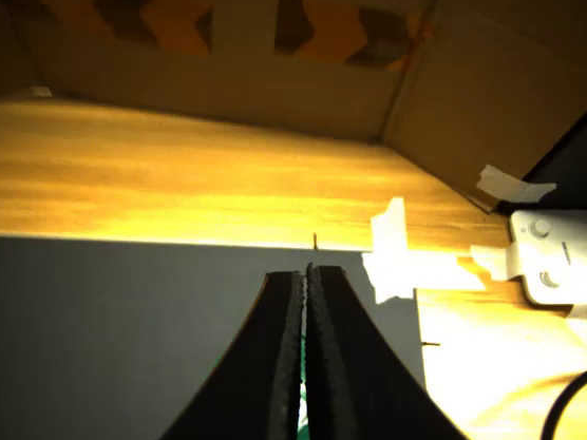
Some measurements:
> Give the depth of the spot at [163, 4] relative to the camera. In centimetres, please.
33.9 cm
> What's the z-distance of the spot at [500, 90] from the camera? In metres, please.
0.333 m
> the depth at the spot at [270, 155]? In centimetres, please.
41.0 cm
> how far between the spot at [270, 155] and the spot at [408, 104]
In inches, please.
3.6 in
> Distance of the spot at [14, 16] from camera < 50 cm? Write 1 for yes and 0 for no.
1
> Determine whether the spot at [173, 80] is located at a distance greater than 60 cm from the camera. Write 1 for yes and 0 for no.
0
